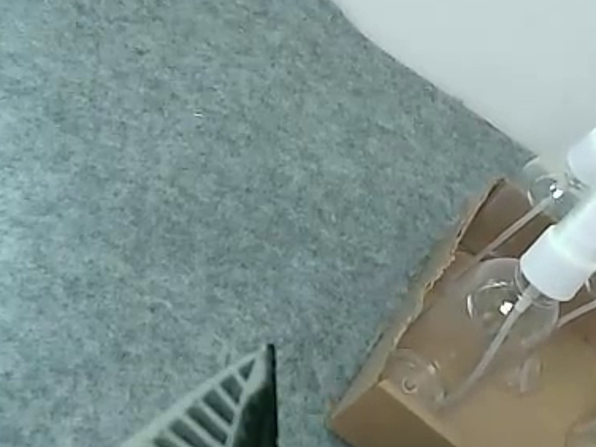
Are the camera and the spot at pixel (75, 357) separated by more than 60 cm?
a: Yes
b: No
b

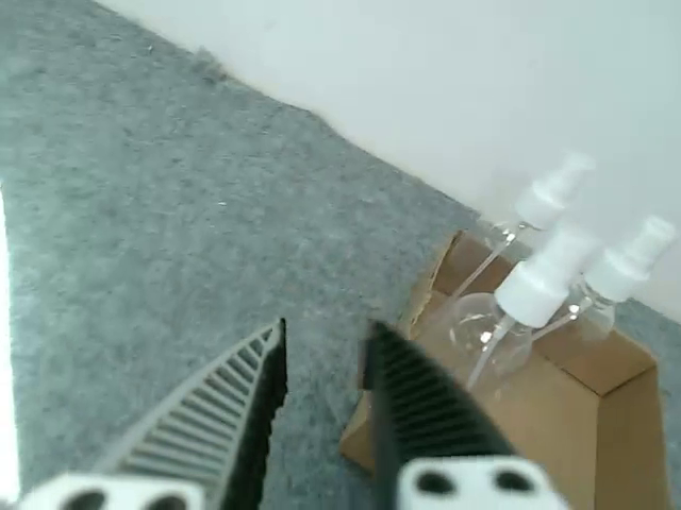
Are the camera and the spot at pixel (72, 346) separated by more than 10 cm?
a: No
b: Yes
b

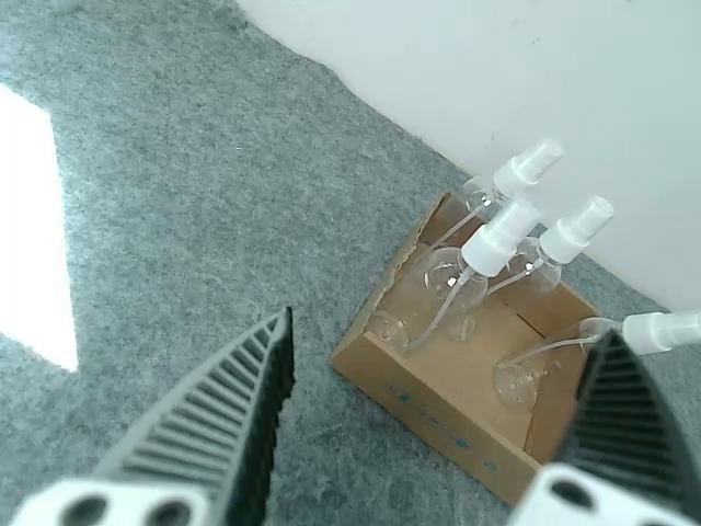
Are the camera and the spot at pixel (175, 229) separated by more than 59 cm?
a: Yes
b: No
b

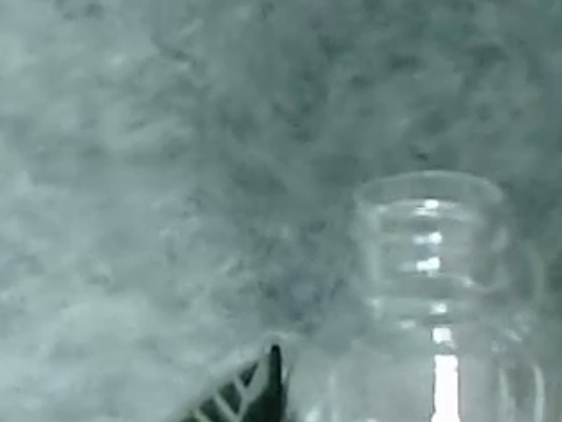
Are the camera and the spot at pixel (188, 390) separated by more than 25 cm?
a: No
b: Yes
a

